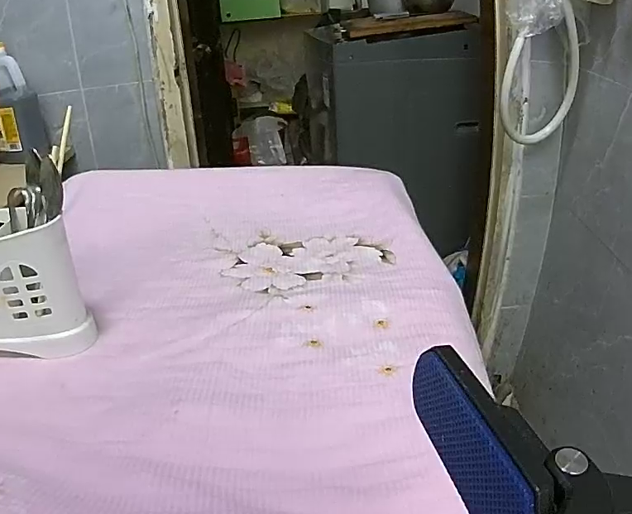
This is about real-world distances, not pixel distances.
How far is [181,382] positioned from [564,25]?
865mm

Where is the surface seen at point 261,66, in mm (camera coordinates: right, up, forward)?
(-217, 828, 2109)

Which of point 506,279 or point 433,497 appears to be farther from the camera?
point 506,279

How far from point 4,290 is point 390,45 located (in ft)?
3.821

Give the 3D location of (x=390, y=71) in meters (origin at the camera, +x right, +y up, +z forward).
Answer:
(0.217, 0.485, 1.296)

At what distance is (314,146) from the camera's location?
1.811 m

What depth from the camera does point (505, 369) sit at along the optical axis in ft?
4.395

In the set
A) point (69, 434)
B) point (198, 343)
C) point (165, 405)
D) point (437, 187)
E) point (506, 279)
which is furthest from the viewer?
point (437, 187)

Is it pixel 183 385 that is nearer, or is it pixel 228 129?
pixel 183 385

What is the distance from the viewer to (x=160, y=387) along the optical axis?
0.384 meters

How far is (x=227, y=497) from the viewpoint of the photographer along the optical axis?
288 mm

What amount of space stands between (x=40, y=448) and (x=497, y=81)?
1043 millimetres

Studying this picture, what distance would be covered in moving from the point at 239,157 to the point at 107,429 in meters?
1.612

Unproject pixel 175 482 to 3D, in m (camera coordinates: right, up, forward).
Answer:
(-0.082, -0.147, 0.297)

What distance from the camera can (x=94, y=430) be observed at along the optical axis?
1.105 feet

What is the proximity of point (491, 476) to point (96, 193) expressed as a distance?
26.93 inches

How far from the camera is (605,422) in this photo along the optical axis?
854mm

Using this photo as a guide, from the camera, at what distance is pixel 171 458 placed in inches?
12.52

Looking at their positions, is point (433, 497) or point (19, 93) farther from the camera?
point (19, 93)

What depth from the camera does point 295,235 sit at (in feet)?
2.026

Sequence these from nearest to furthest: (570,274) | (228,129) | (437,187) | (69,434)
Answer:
(69,434) → (570,274) → (437,187) → (228,129)

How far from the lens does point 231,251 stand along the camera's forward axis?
1.930ft

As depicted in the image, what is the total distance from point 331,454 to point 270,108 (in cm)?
197.2
